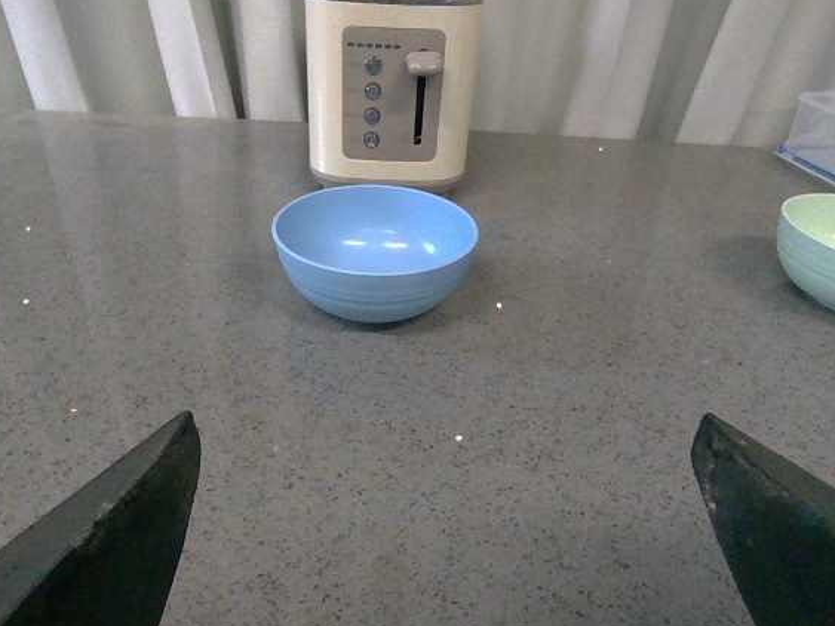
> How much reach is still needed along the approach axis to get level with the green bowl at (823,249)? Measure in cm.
Around 28.6 centimetres to go.
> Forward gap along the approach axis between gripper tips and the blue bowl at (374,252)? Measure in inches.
Approximately 13.4 inches.
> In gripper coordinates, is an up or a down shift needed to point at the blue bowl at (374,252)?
You'd move down.
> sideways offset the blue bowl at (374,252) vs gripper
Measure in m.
About 0.016 metres left, I think.
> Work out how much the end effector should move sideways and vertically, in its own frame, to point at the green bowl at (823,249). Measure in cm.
Go 28.9 centimetres right and 9.4 centimetres down.
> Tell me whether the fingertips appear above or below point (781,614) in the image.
The fingertips appear above point (781,614) in the image.
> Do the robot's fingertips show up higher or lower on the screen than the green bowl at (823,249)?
In the picture, the robot's fingertips appear lower than the green bowl at (823,249).
